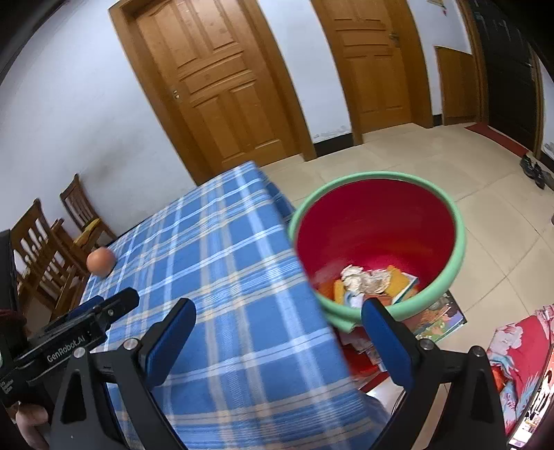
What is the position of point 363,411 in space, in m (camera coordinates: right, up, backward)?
(0.062, -0.124, -0.107)

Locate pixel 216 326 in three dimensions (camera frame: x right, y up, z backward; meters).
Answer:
(-0.063, -0.089, -0.201)

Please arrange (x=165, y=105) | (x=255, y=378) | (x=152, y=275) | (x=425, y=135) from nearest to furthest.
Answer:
(x=255, y=378), (x=152, y=275), (x=165, y=105), (x=425, y=135)

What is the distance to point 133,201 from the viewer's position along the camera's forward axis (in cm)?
153.3

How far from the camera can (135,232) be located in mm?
462

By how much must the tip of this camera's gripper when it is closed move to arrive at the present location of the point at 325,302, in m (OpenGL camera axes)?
(0.052, -0.031, -0.092)

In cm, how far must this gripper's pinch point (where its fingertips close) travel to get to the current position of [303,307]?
6.6

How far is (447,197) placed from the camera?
0.208 metres

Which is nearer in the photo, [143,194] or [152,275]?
[152,275]

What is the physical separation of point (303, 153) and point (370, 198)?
1364 millimetres

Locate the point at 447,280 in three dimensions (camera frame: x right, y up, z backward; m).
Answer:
(0.168, -0.039, -0.158)

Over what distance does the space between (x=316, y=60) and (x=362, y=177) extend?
138.6 cm

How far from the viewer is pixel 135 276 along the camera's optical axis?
12.65 inches

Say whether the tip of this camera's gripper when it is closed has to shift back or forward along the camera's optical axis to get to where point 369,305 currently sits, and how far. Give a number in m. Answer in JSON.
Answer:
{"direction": "back", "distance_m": 0.029}

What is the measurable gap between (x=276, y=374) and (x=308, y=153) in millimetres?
1645

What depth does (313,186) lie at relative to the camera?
1351mm

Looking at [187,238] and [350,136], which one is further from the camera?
[350,136]

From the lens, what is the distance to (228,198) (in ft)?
1.234

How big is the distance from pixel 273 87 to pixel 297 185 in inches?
33.18

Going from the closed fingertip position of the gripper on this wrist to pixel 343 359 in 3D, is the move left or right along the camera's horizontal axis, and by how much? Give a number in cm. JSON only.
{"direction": "right", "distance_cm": 5.1}

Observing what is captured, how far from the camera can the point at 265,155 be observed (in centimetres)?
174.1

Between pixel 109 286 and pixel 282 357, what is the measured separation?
1.330 ft

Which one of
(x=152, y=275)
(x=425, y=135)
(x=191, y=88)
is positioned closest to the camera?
(x=152, y=275)

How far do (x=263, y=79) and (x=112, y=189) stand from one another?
1.550 meters

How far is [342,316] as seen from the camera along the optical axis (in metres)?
0.208

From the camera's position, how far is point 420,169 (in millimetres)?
1113

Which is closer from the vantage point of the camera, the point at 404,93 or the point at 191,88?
the point at 191,88
